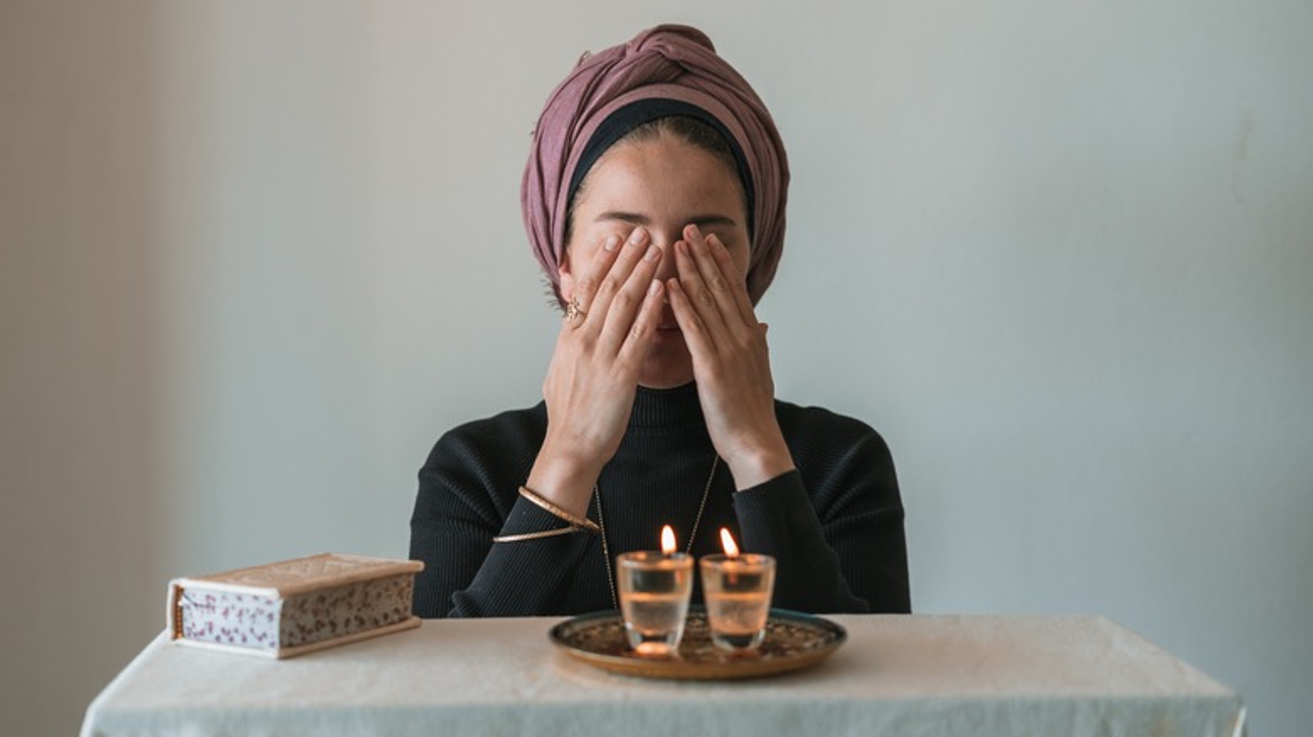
Quick one: the decorative book at [293, 604] or the black headband at [650, 115], which is farther out from the camera? Answer: the black headband
0.3 feet wide hole, the pink head wrap at [655, 79] pass or not Answer: no
what depth is the brass tray at [699, 648] at
In feet, please. Say it as you would aloud. Answer: four feet
For a 0.9 feet opening, is the black headband at [650, 115] narrow enough? Answer: yes
How much is the distance from the pink head wrap at [655, 79] to the brass tray at [699, 648], in feet? Say it as you would aloud. Answer: two feet
